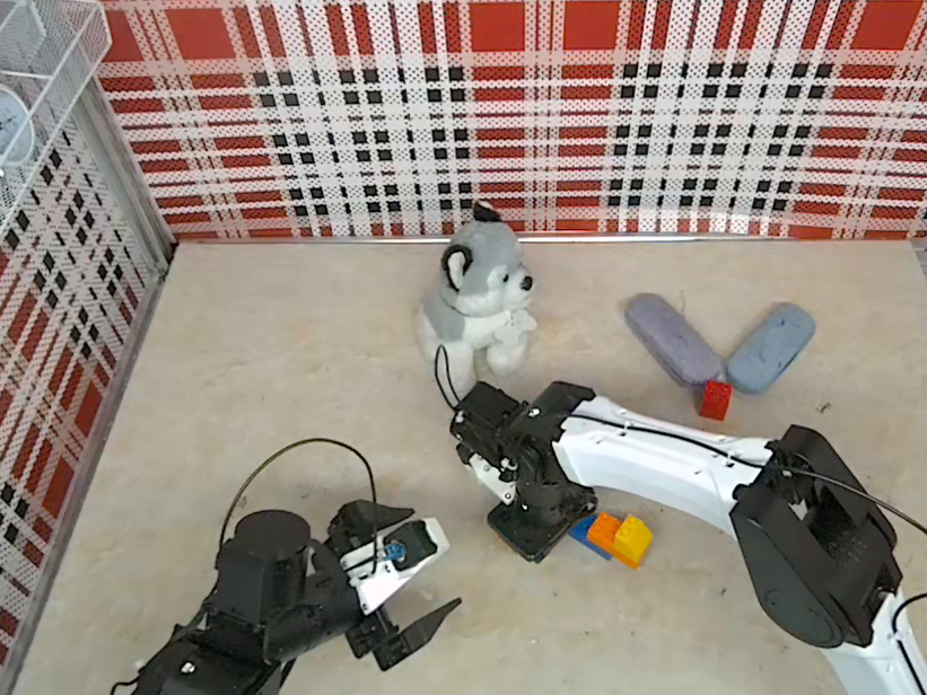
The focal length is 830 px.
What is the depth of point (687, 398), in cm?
104.9
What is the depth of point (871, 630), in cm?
56.5
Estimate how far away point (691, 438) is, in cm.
61.2
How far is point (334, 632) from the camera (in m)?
0.683
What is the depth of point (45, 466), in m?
0.982
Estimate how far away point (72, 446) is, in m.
1.043
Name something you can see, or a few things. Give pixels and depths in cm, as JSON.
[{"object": "blue grey oval case", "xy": [784, 331], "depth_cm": 109.0}]
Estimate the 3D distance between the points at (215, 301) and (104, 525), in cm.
35.6
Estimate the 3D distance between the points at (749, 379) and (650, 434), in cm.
46.9
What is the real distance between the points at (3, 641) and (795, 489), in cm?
85.3
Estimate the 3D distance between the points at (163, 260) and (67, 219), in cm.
21.4
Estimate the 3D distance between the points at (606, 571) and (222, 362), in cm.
56.8
